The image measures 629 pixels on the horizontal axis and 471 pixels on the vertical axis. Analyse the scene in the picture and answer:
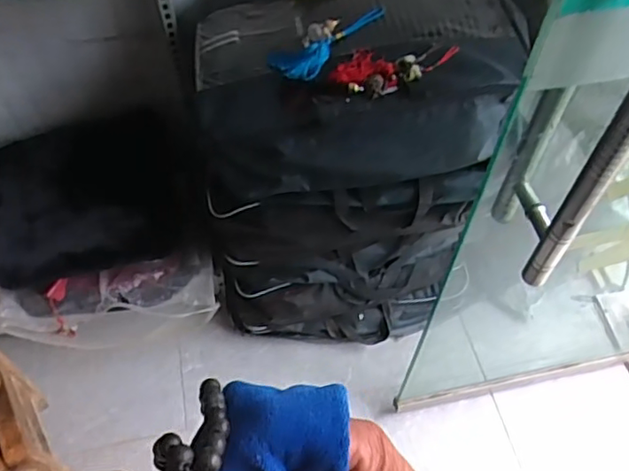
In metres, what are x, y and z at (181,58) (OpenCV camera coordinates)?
(-0.335, -0.444, 1.472)

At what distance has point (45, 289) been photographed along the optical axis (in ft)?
4.685

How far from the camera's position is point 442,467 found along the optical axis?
1.552 meters

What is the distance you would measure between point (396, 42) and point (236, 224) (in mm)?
530

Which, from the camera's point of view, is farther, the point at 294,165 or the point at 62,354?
the point at 62,354

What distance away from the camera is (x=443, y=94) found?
1057 millimetres

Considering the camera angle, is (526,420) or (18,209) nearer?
(18,209)

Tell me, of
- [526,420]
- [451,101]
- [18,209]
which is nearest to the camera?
[451,101]

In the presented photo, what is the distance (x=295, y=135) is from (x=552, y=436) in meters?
1.141

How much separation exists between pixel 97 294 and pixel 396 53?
948 mm

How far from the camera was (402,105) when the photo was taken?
108.9 centimetres

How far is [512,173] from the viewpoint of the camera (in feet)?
2.887

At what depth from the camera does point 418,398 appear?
59.83 inches

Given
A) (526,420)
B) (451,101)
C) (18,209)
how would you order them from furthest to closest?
(526,420)
(18,209)
(451,101)

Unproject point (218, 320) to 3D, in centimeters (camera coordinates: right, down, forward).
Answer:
(-27.6, 24.3, 168.4)

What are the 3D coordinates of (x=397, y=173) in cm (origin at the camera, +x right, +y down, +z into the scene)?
(16.6, -12.6, 117.7)

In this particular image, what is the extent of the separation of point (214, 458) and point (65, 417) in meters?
1.650

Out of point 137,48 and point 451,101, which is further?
point 137,48

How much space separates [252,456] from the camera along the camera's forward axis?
0.232m

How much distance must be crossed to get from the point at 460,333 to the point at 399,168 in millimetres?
714

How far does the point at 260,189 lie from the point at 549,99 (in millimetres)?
612

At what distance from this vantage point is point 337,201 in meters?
1.250

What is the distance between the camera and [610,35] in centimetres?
61.0
